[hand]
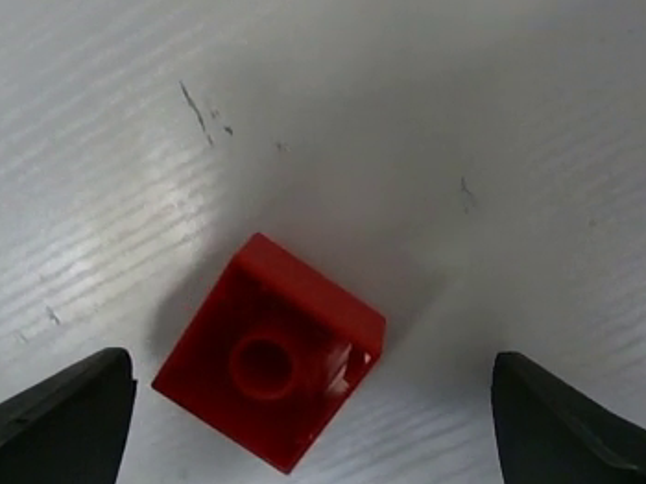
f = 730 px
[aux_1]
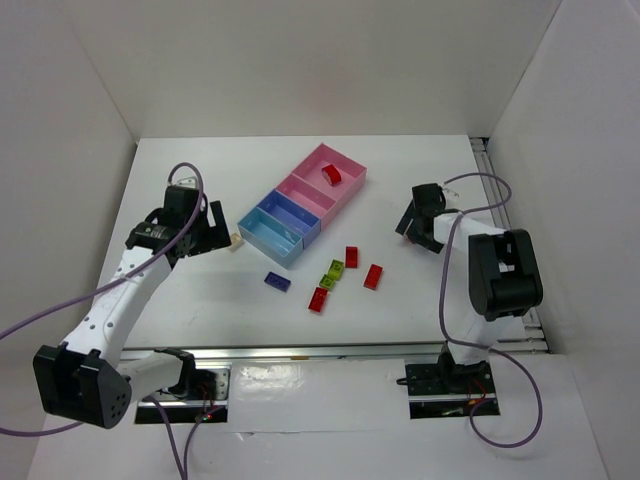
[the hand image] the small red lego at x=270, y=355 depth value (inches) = 6
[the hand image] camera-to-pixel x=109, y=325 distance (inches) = 6
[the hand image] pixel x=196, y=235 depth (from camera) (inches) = 6
